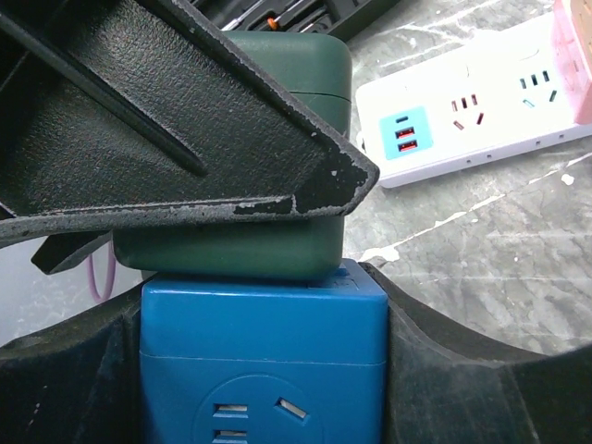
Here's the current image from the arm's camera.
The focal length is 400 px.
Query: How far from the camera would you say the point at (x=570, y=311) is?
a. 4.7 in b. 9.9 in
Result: b.
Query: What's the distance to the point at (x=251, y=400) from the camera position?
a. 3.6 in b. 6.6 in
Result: a.
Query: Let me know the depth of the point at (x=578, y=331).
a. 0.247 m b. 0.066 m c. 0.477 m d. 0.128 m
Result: a.
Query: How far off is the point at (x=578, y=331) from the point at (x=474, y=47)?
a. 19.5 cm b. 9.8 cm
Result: a.
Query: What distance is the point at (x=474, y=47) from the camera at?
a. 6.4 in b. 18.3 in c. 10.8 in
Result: c.
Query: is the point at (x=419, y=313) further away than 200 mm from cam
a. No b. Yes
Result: a.
